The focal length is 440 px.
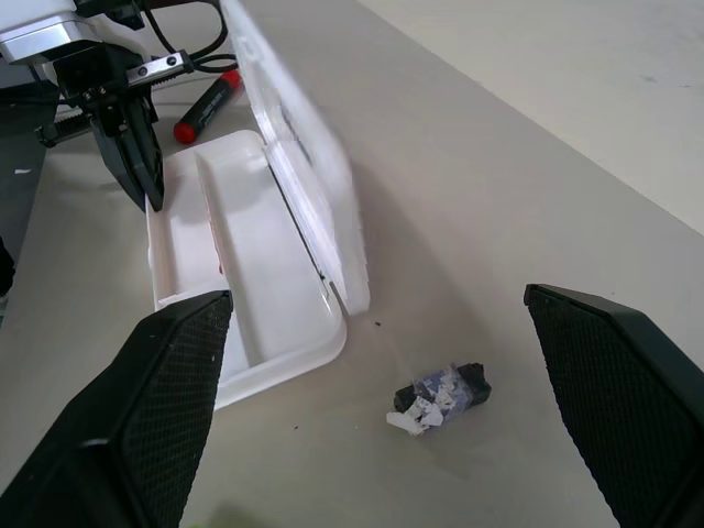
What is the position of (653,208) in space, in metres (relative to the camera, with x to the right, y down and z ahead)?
(0.185, -0.034, 0.257)

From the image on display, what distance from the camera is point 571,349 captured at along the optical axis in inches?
3.23

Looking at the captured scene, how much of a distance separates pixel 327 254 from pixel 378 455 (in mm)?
103

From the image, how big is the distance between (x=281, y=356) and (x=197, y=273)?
88 millimetres

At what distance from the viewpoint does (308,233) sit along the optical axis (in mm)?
257

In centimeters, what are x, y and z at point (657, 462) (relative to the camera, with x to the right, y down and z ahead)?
(4.4, 2.8, 6.0)

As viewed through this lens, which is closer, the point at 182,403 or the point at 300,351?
the point at 182,403

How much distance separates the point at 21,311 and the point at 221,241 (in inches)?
4.81

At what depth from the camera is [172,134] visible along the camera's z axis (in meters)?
0.365

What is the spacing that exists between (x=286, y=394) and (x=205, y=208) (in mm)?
148

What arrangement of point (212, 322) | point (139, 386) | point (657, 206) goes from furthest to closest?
1. point (657, 206)
2. point (212, 322)
3. point (139, 386)

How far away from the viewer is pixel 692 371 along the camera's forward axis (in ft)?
0.205

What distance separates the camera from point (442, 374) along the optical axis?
0.592 ft

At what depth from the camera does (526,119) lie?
0.342 metres

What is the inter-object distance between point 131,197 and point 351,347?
183mm

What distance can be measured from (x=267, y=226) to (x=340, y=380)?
0.117m

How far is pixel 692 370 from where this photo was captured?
0.205 feet

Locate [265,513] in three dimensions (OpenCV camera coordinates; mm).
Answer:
(-30, 92, 158)

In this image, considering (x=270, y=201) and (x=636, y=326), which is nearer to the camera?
(x=636, y=326)

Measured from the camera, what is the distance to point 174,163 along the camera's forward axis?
314 millimetres

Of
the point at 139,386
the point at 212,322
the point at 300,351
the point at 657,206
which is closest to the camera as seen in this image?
the point at 139,386

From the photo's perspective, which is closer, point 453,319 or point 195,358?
point 195,358

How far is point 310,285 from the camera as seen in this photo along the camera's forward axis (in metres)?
0.237
